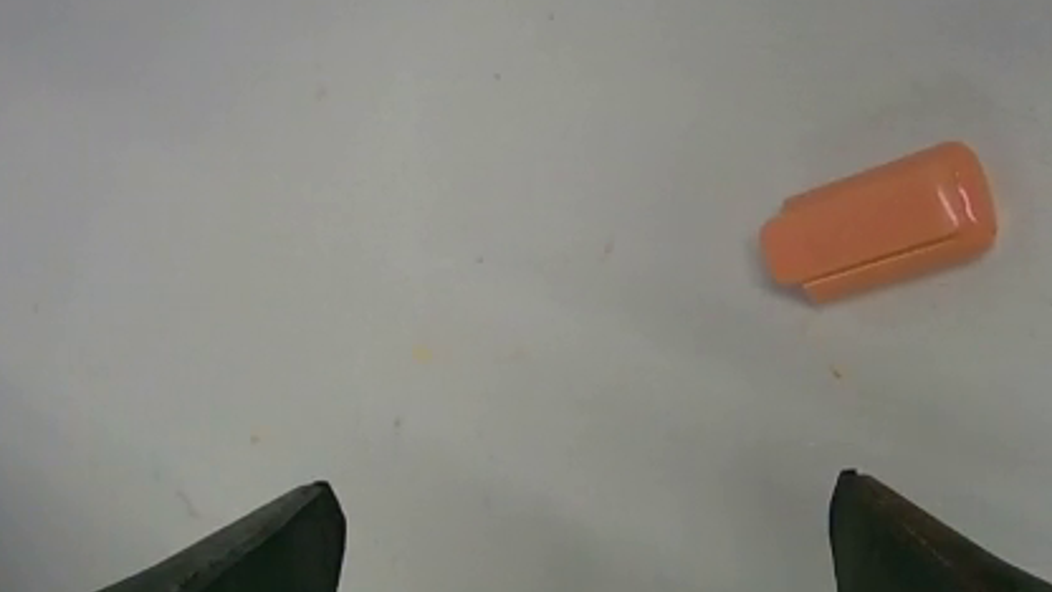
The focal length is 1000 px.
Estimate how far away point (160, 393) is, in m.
0.316
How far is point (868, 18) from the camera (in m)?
0.208
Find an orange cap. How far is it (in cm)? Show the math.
Position in the image: (914, 213)
Edges: (766, 265), (989, 191)
Apparent span = √((989 − 766)² + (265 − 191)²) = 235 px
Actual span ≈ 4.6 cm
Depth = focal length × actual span ÷ apparent span = 1000 × 4.6 ÷ 235 = 19.6 cm
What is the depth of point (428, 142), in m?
0.262
